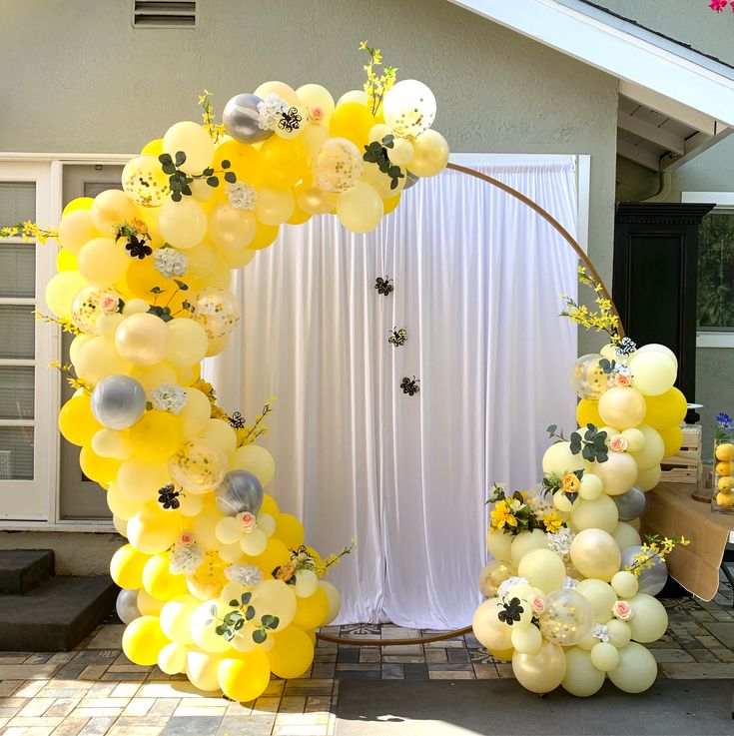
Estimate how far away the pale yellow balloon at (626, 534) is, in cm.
361.1
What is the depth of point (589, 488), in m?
3.498
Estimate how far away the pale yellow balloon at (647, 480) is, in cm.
373.6
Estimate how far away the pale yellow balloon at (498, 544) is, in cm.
369.5
